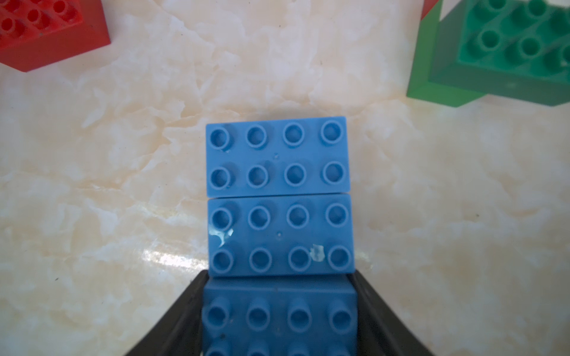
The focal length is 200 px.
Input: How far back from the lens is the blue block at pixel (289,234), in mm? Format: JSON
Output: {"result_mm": 82}
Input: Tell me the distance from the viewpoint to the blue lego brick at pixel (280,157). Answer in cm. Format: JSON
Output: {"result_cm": 8.4}
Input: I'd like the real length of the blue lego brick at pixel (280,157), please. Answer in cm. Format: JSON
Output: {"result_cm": 5.9}
